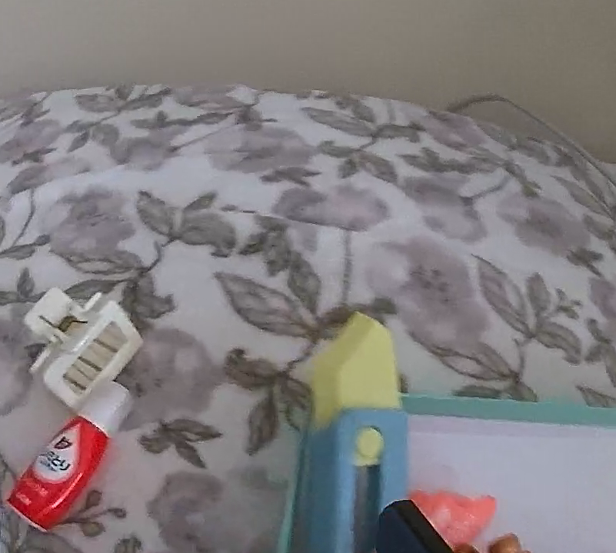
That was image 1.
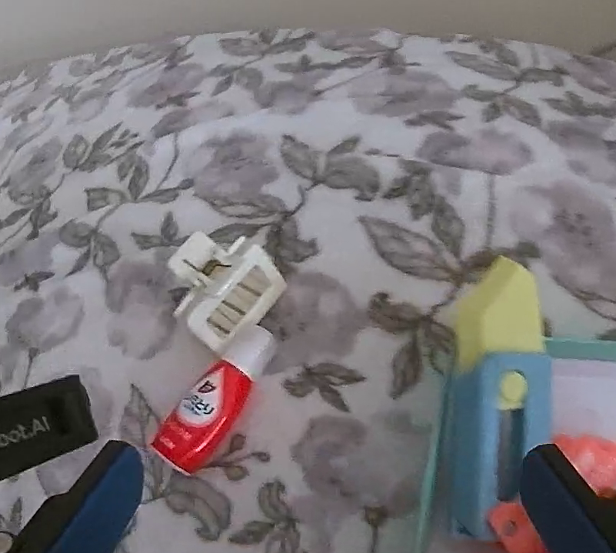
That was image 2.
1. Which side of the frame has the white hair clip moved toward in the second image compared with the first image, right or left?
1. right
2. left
1. right
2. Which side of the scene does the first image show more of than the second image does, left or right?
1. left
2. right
2. right
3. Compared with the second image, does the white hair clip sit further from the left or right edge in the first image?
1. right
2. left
1. right
